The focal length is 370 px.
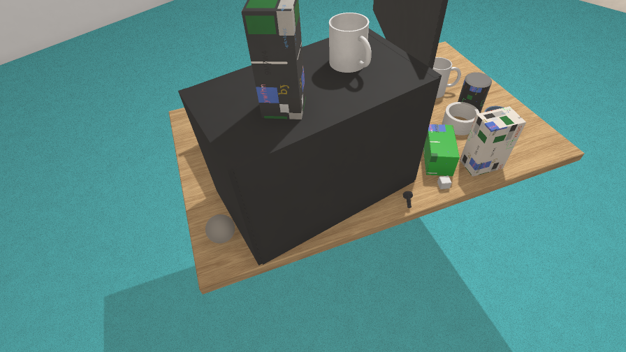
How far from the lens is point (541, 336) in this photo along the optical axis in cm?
145.2

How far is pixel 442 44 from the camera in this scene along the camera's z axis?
4.592ft

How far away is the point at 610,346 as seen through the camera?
141.7 centimetres

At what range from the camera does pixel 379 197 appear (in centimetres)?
91.1

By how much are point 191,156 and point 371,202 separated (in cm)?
53.1

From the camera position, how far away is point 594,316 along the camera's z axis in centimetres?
149.1

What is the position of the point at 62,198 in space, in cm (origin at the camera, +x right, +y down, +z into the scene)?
(-139.3, 12.2, 204.5)

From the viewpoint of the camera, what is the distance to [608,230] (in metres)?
1.750

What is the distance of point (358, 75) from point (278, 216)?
0.328m

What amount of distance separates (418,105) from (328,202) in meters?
0.275

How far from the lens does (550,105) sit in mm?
2366

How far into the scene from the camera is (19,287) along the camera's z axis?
1698 mm

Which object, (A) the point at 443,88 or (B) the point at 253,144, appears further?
(A) the point at 443,88

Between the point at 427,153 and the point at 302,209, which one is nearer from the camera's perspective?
the point at 302,209

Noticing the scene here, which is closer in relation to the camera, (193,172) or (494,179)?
(494,179)

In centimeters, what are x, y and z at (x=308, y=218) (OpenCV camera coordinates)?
(-1.0, 9.2, 79.8)

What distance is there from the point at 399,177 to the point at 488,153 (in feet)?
0.737
